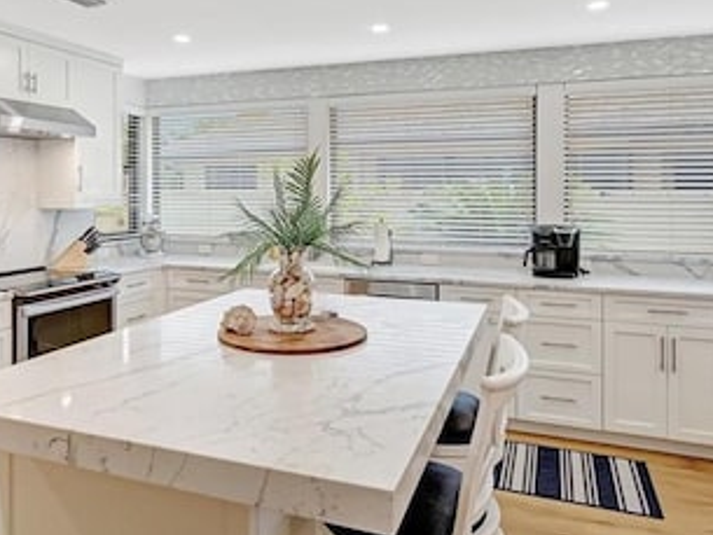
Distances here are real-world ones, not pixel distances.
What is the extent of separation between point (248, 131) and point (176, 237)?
3.86 ft

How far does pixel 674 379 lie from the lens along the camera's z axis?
387cm

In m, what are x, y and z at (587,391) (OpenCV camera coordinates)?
(1.36, 0.71, 4.04)

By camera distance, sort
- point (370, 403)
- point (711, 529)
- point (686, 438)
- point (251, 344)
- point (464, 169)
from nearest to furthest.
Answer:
point (370, 403) < point (251, 344) < point (711, 529) < point (686, 438) < point (464, 169)

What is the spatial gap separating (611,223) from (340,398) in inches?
134

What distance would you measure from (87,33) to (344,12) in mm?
1700

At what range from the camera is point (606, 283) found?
4029 millimetres

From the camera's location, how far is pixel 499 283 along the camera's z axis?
13.5ft

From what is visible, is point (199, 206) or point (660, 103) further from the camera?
point (199, 206)

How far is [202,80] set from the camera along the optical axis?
531 centimetres

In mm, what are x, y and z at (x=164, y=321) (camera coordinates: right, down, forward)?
(-745, 195, 2444)

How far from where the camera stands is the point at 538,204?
15.1 ft

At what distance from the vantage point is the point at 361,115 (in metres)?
4.95

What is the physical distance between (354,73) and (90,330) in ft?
8.85

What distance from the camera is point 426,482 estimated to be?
176 cm

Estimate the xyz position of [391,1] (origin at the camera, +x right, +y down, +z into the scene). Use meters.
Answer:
(0.18, -1.42, 3.25)

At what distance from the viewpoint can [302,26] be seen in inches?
148

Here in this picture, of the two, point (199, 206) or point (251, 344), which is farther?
point (199, 206)

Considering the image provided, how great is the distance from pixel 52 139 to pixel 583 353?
12.0ft

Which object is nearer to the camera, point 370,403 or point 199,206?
point 370,403

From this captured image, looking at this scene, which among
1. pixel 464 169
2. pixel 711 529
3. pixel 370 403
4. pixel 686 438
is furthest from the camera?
pixel 464 169

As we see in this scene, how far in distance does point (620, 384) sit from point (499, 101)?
2.06m

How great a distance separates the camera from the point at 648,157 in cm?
434
